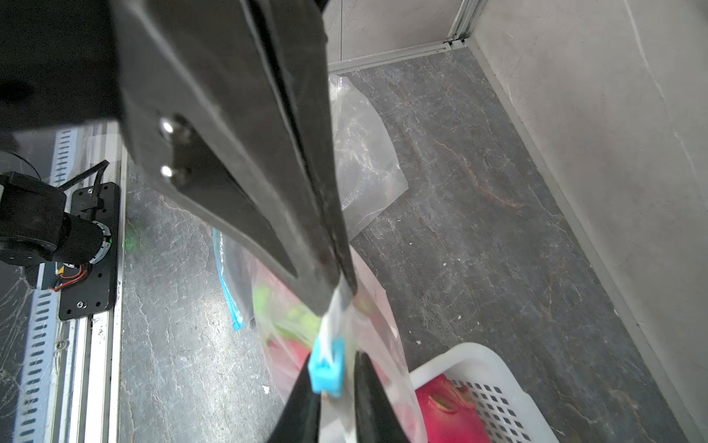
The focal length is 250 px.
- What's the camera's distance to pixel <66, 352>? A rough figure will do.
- Its depth is about 34 cm.
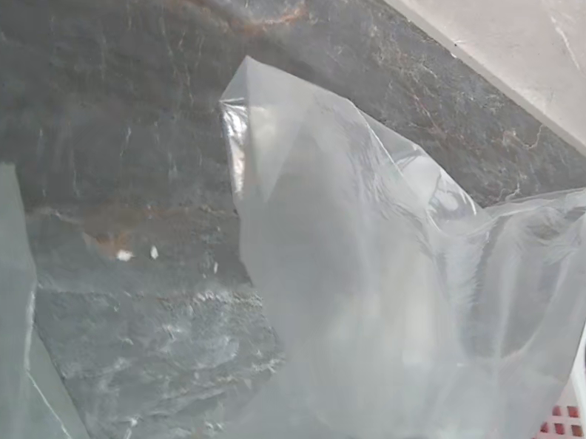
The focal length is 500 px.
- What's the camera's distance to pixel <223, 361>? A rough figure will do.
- Its depth is about 28 cm.
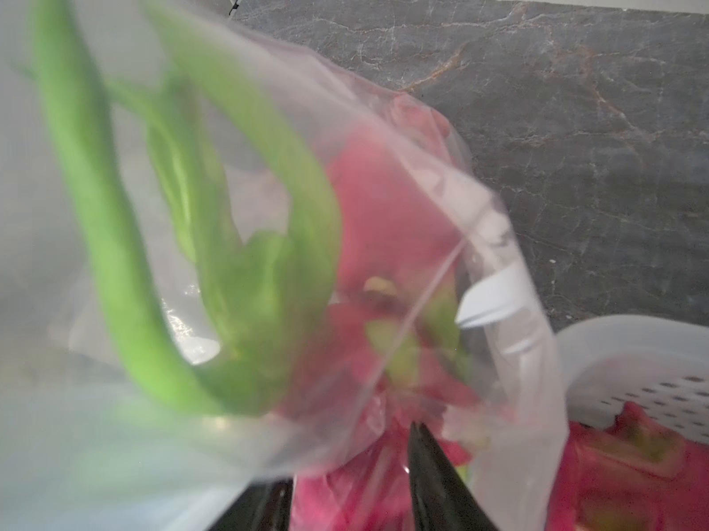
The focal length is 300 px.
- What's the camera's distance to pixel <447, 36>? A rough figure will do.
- Its depth is about 28 cm.
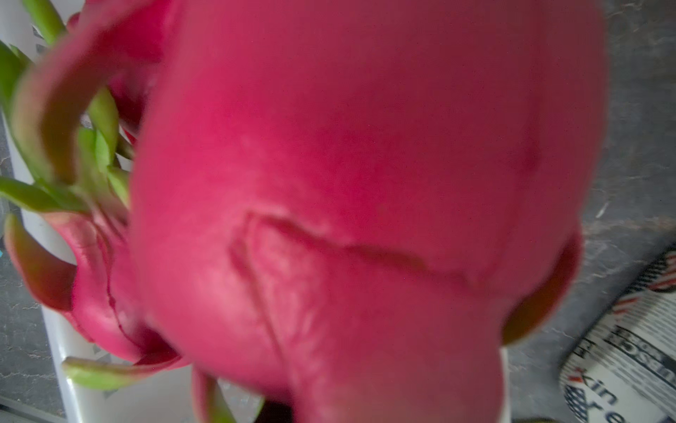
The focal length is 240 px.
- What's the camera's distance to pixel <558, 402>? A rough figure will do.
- Its depth is about 21 cm.
